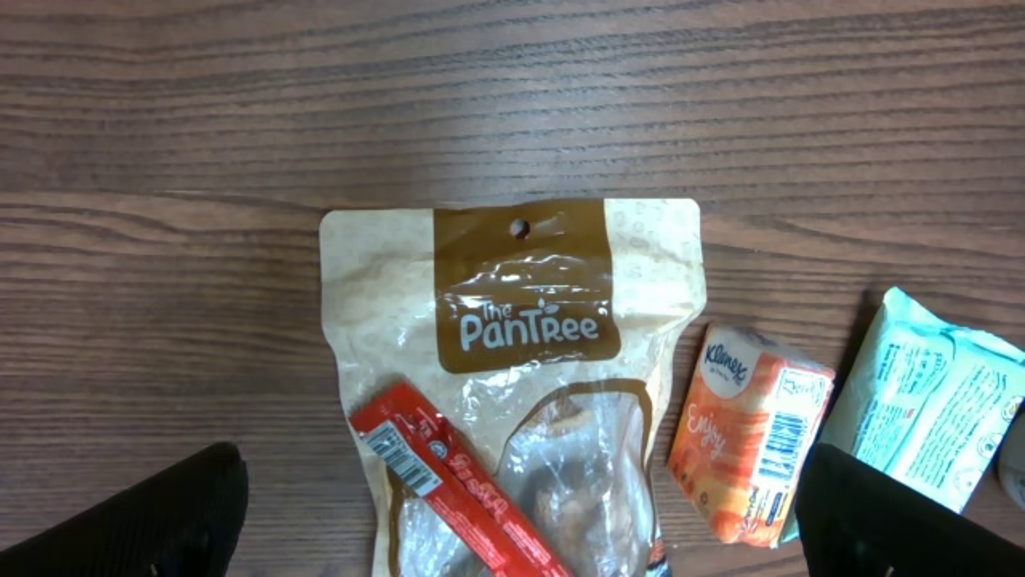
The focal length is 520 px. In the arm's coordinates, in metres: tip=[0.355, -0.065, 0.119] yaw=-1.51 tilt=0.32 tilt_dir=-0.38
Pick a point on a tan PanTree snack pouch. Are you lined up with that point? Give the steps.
Tan PanTree snack pouch: pixel (518, 306)
Going straight down, the gripper lands at: (474, 332)
Offset right in the image ~ 0.018 m
Offset up in the image ~ 0.009 m
Image right, in the arm's axes = (cos(yaw), sin(yaw)) = (cos(-1.51), sin(-1.51)) = (0.061, -0.998)
Image up, in the arm's axes = (-sin(yaw), cos(yaw)) = (0.998, 0.061)
Move = offset right * image right + offset up * image up = 0.018 * (0.061, -0.998) + 0.009 * (0.998, 0.061) = (0.010, -0.017) m
New position = tip + move = (0.355, -0.065) + (0.010, -0.017) = (0.365, -0.082) m
Distance to move = sqrt(0.010**2 + (-0.017)**2) = 0.01972 m
Lined up (within 0.02 m)? 0.01972 < 0.02, so yes
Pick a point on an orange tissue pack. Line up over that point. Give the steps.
Orange tissue pack: pixel (759, 387)
Going straight down, the gripper lands at: (474, 332)
Offset right in the image ~ 0.103 m
Offset up in the image ~ -0.017 m
Image right, in the arm's axes = (cos(yaw), sin(yaw)) = (cos(-1.51), sin(-1.51)) = (0.061, -0.998)
Image up, in the arm's axes = (-sin(yaw), cos(yaw)) = (0.998, 0.061)
Move = offset right * image right + offset up * image up = 0.103 * (0.061, -0.998) + (-0.017) * (0.998, 0.061) = (-0.011, -0.104) m
New position = tip + move = (0.355, -0.065) + (-0.011, -0.104) = (0.344, -0.169) m
Distance to move = sqrt((-0.011)**2 + (-0.104)**2) = 0.105 m
Already lined up (within 0.02 m)? 0.105 >= 0.02, so no
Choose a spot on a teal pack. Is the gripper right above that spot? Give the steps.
Teal pack: pixel (934, 390)
Going straight down, the gripper lands at: (474, 332)
Offset right in the image ~ 0.203 m
Offset up in the image ~ -0.031 m
Image right, in the arm's axes = (cos(yaw), sin(yaw)) = (cos(-1.51), sin(-1.51)) = (0.061, -0.998)
Image up, in the arm's axes = (-sin(yaw), cos(yaw)) = (0.998, 0.061)
Move = offset right * image right + offset up * image up = 0.203 * (0.061, -0.998) + (-0.031) * (0.998, 0.061) = (-0.019, -0.204) m
New position = tip + move = (0.355, -0.065) + (-0.019, -0.204) = (0.336, -0.269) m
Distance to move = sqrt((-0.019)**2 + (-0.204)**2) = 0.205 m
Lined up (within 0.02 m)? 0.205 >= 0.02, so no
